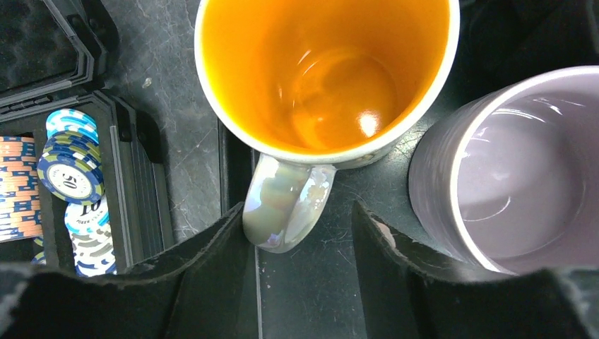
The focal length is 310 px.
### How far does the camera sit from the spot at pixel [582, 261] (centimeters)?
approximately 16.2 centimeters

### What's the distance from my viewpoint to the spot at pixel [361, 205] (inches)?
approximately 5.2 inches

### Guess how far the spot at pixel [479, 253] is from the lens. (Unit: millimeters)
approximately 118 millimeters

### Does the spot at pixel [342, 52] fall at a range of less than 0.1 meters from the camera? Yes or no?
no

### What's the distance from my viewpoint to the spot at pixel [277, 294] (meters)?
approximately 0.223 meters

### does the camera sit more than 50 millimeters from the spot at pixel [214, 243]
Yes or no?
yes

